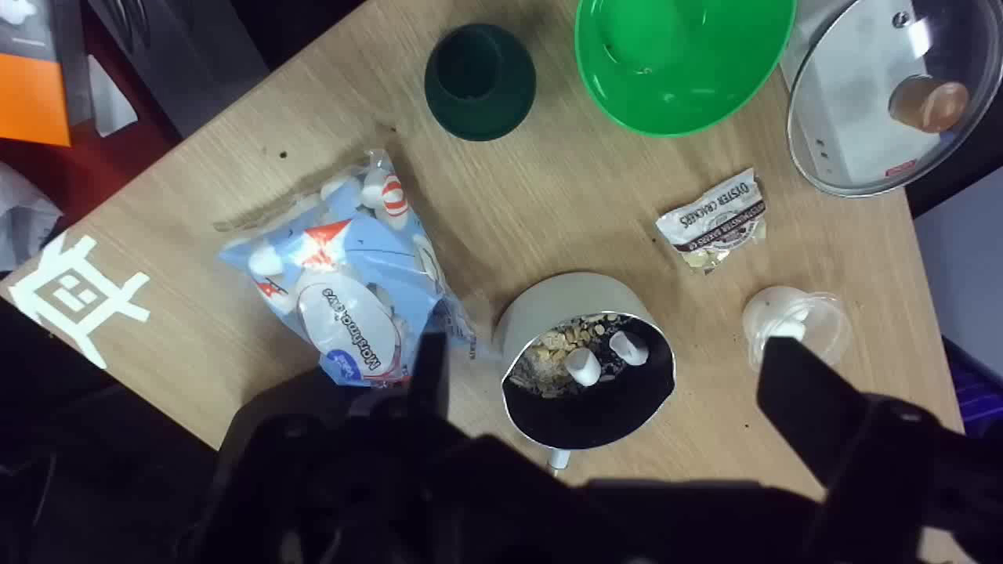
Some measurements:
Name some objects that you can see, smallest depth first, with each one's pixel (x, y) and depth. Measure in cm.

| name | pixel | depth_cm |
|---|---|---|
| dark green cup | [480, 80] | 40.6 |
| white marshmallow | [348, 182] | 44.3 |
| white marshmallow | [374, 184] | 44.6 |
| blue marshmallow bag | [350, 269] | 44.9 |
| glass pot lid | [885, 92] | 44.9 |
| white marshmallow | [265, 261] | 45.0 |
| white marshmallow | [284, 302] | 46.4 |
| green bowl | [663, 68] | 46.8 |
| white marshmallow | [426, 262] | 47.9 |
| oyster crackers packet | [704, 231] | 55.0 |
| white marshmallow | [630, 348] | 57.0 |
| clear plastic cup | [820, 321] | 58.2 |
| white marshmallow | [581, 363] | 58.7 |

